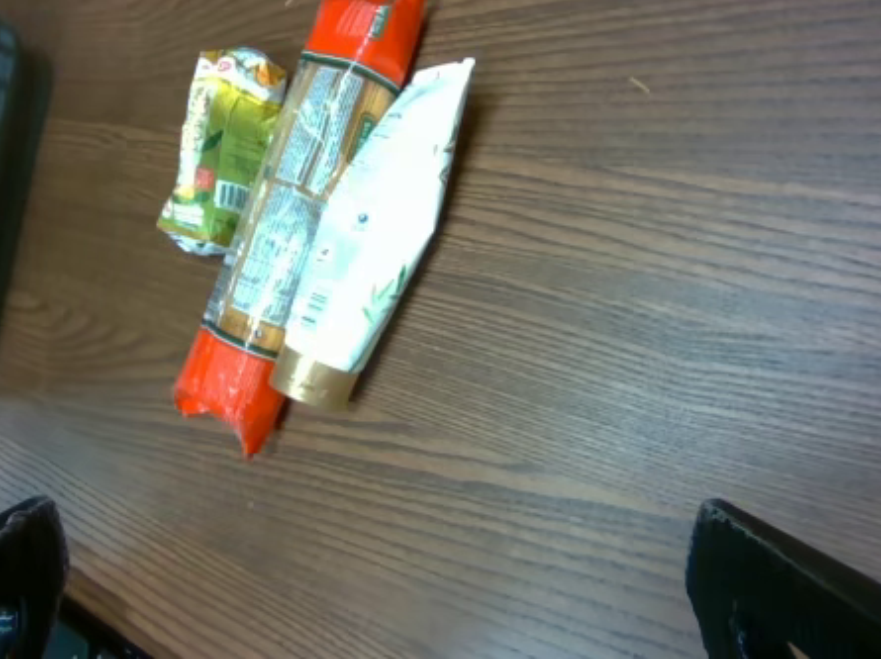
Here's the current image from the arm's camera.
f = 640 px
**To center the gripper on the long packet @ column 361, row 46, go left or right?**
With respect to the fingers, the long packet @ column 361, row 46 is located on the left.

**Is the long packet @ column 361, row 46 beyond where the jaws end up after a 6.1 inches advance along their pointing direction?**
Yep

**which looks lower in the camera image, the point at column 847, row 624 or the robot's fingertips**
The point at column 847, row 624 is lower in the camera image.

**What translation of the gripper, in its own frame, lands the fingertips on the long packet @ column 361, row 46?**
The TCP reaches the long packet @ column 361, row 46 after a tool-frame translation of 0.4 inches to the left, 2.0 inches up and 13.4 inches forward.

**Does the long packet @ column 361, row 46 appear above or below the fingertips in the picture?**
The long packet @ column 361, row 46 appears above the fingertips in the picture.

